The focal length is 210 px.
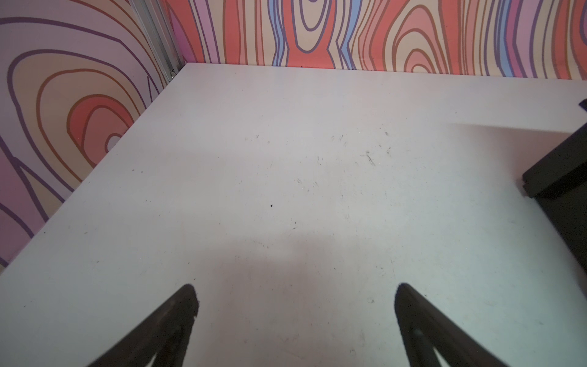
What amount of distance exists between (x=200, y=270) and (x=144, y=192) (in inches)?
4.18

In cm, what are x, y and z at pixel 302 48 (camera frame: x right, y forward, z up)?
(1.3, 37.7, 22.8)

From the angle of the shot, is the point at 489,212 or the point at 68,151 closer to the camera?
the point at 489,212

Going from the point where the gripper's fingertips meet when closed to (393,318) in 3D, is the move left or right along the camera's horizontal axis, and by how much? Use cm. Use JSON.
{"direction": "right", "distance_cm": 7.0}

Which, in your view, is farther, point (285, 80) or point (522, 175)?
point (285, 80)

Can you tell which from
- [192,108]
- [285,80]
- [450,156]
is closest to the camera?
[450,156]

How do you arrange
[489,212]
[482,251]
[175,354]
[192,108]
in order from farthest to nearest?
[192,108]
[489,212]
[482,251]
[175,354]

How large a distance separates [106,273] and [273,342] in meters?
0.141

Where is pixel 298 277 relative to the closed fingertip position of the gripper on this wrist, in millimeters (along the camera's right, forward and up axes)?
(3, 65, -20)

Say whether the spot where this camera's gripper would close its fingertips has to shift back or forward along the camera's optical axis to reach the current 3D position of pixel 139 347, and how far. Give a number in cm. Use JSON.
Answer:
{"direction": "back", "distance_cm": 3.2}

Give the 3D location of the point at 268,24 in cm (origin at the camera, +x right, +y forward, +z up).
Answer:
(-4.7, 35.7, 25.4)

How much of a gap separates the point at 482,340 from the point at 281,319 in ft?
0.441

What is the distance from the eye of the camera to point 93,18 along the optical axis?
10.96 inches

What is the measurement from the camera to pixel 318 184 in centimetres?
21.4

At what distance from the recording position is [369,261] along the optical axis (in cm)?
16.7

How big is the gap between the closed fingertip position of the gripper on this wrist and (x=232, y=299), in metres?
0.079

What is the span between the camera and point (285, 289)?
0.508ft

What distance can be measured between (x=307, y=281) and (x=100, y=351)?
142 mm

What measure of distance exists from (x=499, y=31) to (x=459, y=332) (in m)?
0.490

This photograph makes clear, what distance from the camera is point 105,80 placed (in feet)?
0.987

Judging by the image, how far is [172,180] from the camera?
0.218m

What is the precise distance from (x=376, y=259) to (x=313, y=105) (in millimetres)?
216

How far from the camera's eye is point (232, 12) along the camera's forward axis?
352mm

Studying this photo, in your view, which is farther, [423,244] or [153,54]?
[153,54]

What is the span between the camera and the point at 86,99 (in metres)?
0.277

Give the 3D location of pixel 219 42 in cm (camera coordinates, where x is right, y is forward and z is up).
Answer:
(-14.2, 38.1, 24.1)

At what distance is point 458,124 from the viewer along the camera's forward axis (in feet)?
0.894
